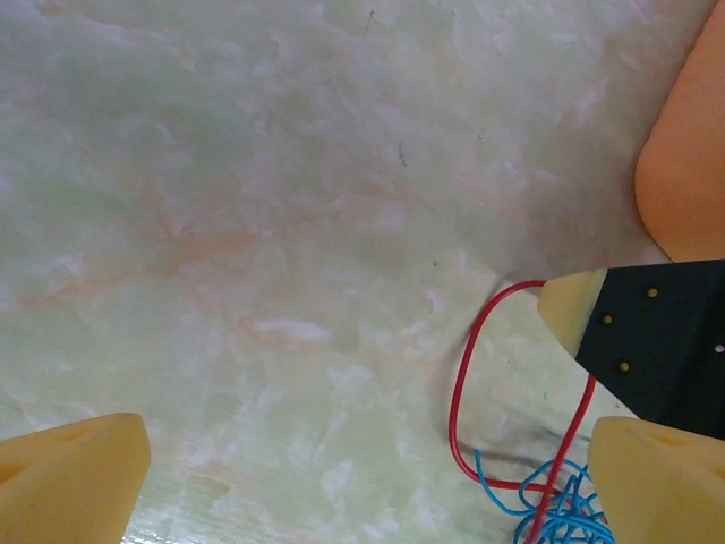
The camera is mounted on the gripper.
the spot at pixel 536,375 z distance from camera	220 mm
the spot at pixel 204,368 z distance from camera	159 mm
the spot at pixel 295,227 z distance from camera	175 mm
the spot at pixel 535,130 z distance from camera	227 mm
the spot at pixel 440,81 z distance from camera	206 mm
the spot at pixel 18,524 z distance from camera	62 mm
